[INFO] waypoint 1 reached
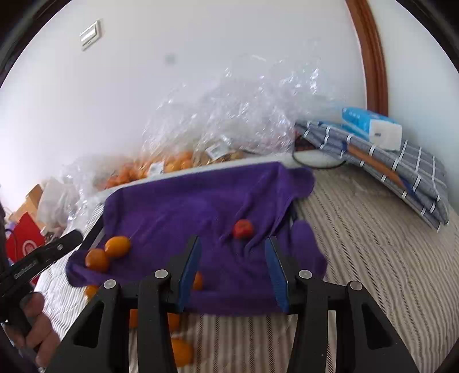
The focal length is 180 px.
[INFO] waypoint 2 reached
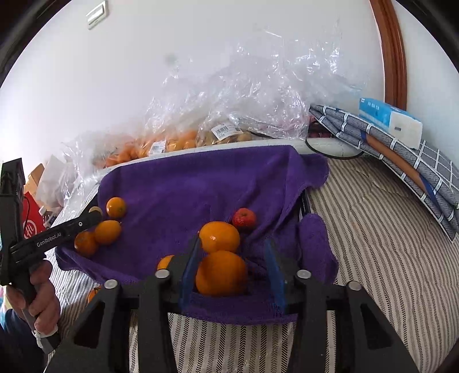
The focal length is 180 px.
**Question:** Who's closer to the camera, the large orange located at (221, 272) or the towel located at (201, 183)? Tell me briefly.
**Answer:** the large orange

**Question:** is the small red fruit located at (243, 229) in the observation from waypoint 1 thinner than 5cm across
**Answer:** yes

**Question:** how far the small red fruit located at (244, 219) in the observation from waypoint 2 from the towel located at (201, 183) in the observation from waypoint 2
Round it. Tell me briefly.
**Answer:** Straight line: 11cm.

